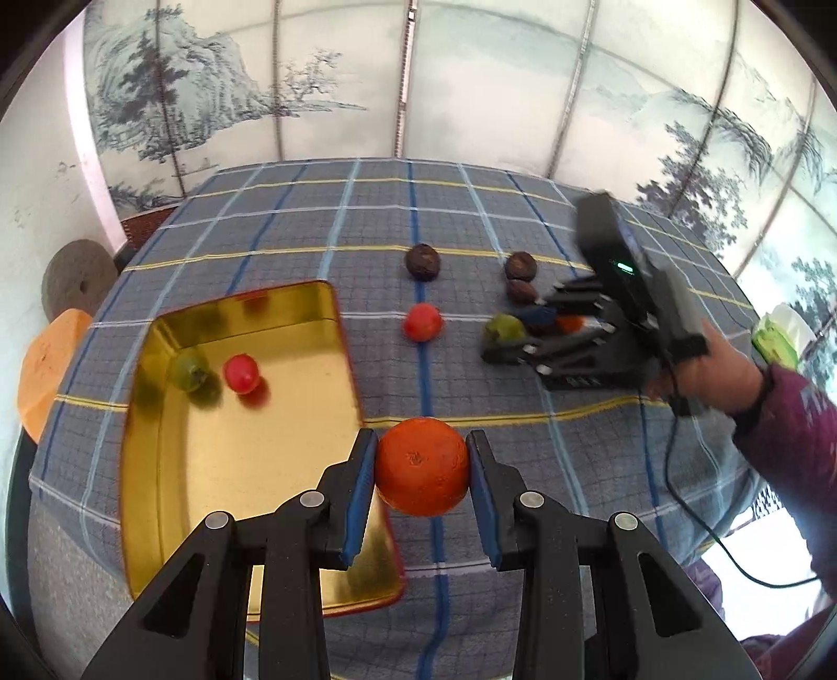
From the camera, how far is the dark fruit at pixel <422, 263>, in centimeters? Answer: 31.7
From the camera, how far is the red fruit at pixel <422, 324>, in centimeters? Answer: 26.6
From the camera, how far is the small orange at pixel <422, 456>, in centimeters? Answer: 10.4
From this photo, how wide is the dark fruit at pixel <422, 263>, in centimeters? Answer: 3.9
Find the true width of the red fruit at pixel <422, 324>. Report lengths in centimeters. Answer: 3.1
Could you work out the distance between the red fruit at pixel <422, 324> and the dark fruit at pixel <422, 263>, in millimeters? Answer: 85
